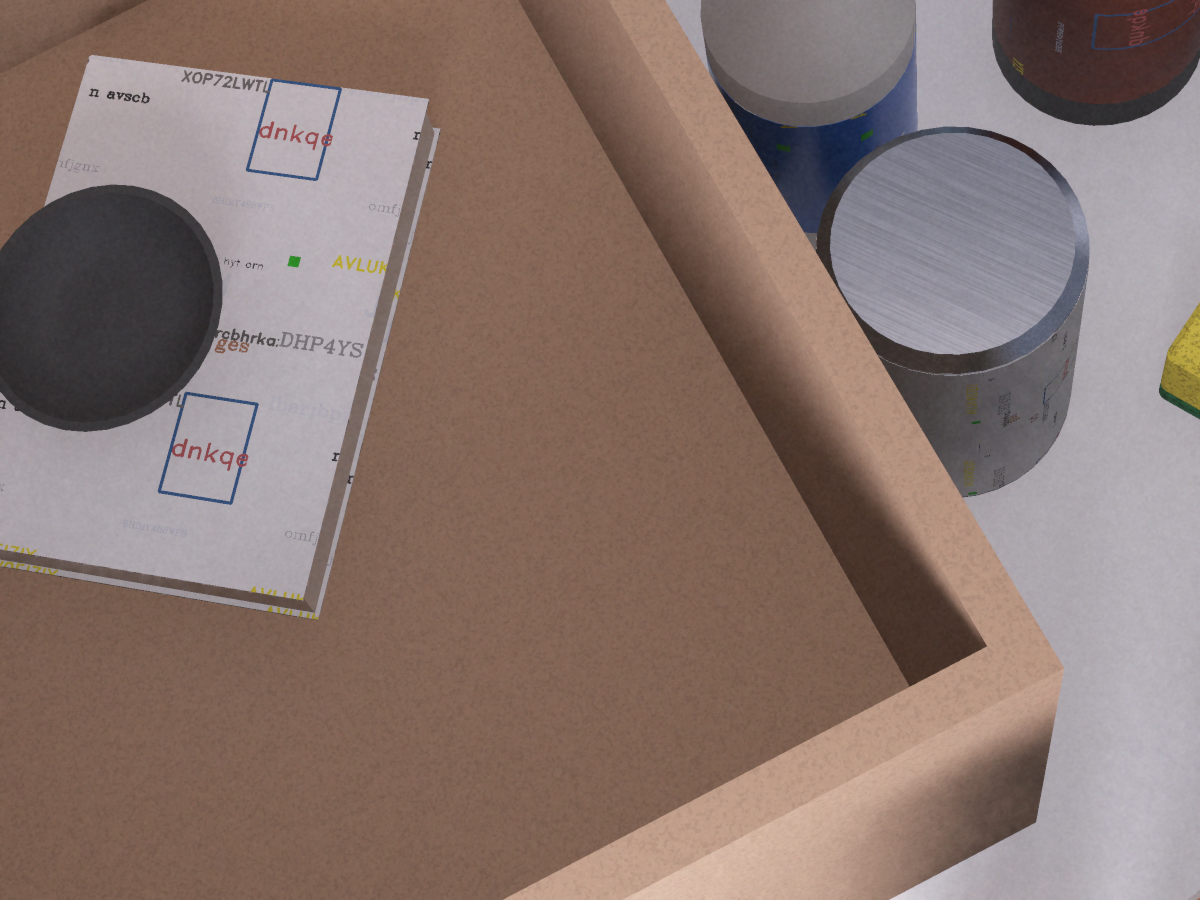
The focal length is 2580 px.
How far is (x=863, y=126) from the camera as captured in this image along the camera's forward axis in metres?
0.75

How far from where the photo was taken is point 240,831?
0.78 m

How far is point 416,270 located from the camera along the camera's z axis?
0.83 metres

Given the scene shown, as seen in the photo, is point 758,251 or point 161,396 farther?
point 161,396

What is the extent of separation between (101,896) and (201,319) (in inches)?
7.02

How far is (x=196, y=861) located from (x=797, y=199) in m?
0.27

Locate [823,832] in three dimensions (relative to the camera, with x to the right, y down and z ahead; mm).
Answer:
(54, 93, 626)

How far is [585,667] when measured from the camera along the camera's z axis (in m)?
0.78

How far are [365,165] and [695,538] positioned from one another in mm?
161

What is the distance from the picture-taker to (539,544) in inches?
31.36

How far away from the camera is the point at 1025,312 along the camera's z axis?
0.69 metres

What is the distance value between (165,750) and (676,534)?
0.557 ft

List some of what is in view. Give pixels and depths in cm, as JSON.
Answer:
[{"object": "can", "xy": [965, 291], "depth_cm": 69.3}, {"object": "bowl", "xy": [105, 307], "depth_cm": 81.2}]

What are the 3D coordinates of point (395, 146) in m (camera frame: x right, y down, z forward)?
(-0.066, -0.097, 0.826)

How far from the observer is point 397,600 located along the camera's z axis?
79.6 cm

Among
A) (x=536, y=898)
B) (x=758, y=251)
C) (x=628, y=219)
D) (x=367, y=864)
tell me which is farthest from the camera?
(x=628, y=219)

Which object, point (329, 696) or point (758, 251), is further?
point (329, 696)

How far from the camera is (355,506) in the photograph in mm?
808
